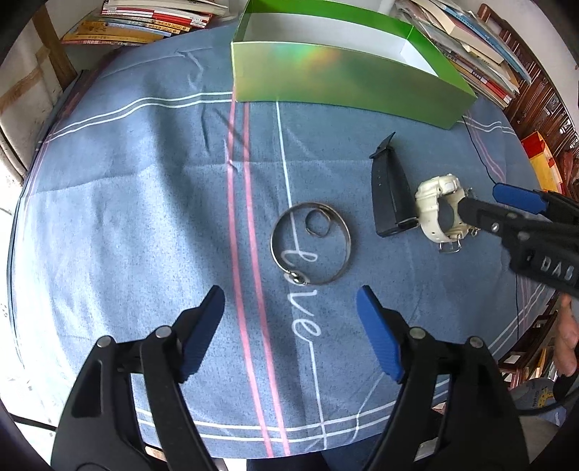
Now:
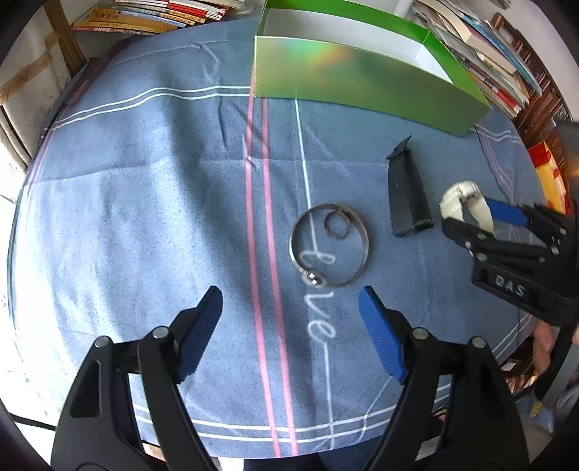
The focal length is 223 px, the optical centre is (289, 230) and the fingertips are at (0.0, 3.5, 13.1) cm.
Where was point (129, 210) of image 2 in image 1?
[119, 218]
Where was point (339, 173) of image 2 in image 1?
[321, 172]
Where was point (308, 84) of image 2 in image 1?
[290, 87]
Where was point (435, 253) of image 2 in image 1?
[422, 250]
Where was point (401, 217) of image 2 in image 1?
[385, 216]
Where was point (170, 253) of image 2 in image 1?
[158, 257]
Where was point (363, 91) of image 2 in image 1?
[346, 90]
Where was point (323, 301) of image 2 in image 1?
[306, 300]
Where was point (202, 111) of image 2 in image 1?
[186, 119]
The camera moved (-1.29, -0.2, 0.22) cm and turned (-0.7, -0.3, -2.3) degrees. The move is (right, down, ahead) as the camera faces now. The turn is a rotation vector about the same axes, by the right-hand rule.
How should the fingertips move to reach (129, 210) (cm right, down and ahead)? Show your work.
Same point in image 1: (119, 218)
Lens distortion: too large to triangulate
Estimated depth ~ 15.1 cm
Right of the camera ~ -13.5 cm
Down from the camera ~ -1.6 cm
Offset = (right, down, depth) - fingertips = (-13.5, -1.6, 15.1) - (0.0, 3.5, 13.1) = (-13.5, -5.1, 2.0) cm
Between the fingers? no
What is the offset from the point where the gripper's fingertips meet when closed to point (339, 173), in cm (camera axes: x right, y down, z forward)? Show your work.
Same point in image 1: (321, 172)
Lens distortion: too large to triangulate
Estimated depth ~ 18.0 cm
Right of the camera ~ 4.2 cm
Down from the camera ~ -4.8 cm
Offset = (right, down, depth) - fingertips = (4.2, -4.8, 18.0) - (0.0, 3.5, 13.1) = (4.2, -8.3, 4.9) cm
Between the fingers? no
